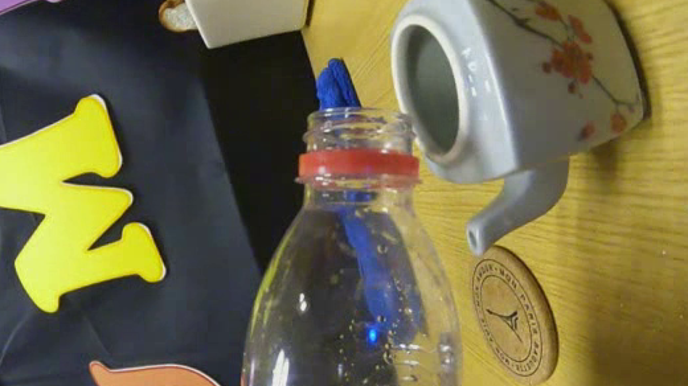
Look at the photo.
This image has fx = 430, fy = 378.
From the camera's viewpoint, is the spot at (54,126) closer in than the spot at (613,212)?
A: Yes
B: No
B

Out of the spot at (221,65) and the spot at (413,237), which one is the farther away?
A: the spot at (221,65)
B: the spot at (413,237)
A

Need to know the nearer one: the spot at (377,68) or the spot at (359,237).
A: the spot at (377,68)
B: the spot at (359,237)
B

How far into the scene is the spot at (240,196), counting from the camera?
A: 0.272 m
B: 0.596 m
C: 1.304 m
B

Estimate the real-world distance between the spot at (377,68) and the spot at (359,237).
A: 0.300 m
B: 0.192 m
A

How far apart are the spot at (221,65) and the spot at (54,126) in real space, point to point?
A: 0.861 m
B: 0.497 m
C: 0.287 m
C

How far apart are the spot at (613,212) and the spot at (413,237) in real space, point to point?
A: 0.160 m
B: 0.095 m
B

